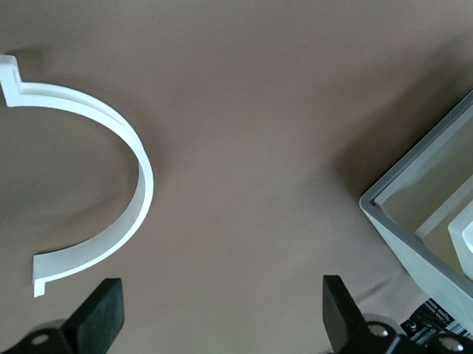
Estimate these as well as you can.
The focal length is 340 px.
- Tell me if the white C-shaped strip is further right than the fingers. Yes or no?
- No.
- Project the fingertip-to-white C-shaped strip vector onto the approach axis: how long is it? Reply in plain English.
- Roughly 11.1 cm ahead of the tips.
